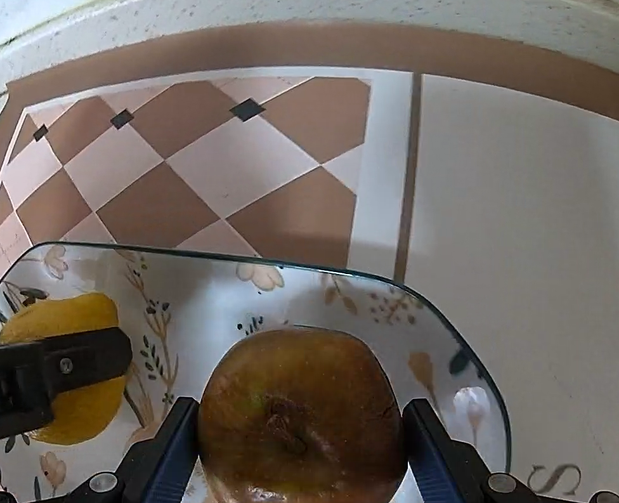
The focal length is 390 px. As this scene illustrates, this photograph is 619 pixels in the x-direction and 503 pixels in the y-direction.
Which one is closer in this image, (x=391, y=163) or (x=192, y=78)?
(x=391, y=163)

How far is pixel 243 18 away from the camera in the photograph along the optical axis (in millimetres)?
198

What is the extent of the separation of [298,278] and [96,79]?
213 millimetres

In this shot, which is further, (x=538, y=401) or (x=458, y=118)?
(x=458, y=118)

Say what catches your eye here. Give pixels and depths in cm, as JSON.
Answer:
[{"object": "brownish apple", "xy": [301, 432], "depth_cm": 8.7}]

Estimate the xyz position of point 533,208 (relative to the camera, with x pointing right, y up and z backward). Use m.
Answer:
(0.099, 0.022, -0.155)

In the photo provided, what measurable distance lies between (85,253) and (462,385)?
16.8 centimetres

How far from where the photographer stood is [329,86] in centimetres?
18.7

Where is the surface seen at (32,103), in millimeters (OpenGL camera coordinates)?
(-219, 129, -241)

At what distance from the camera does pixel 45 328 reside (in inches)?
4.82

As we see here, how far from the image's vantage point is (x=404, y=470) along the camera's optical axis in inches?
3.67

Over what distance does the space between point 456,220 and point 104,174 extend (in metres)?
0.188

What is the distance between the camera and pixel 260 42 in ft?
0.655

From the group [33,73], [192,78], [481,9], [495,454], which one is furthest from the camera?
[33,73]

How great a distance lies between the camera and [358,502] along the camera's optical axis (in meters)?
0.084

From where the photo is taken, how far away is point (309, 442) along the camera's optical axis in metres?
0.086

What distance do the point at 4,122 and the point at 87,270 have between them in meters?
0.215

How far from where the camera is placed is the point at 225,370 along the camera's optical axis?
3.79 inches
